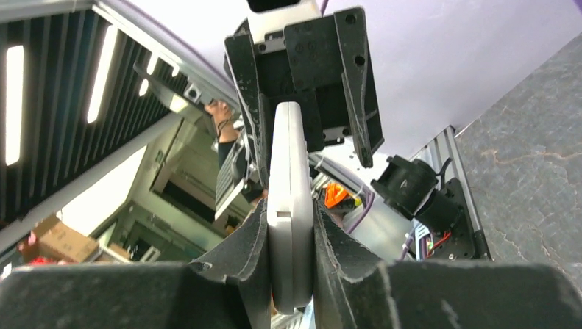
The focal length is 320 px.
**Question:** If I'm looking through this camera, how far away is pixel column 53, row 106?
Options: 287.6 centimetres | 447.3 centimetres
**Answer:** 287.6 centimetres

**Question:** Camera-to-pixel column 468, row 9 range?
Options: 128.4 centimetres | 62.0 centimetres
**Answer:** 62.0 centimetres

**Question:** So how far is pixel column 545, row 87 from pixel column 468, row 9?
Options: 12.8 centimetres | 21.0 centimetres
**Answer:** 21.0 centimetres

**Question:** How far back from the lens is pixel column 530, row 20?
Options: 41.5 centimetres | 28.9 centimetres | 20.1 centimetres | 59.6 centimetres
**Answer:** 59.6 centimetres

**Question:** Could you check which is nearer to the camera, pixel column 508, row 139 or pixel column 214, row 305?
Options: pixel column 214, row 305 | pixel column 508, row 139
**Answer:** pixel column 214, row 305

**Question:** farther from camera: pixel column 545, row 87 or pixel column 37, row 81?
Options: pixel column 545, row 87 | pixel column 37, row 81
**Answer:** pixel column 37, row 81

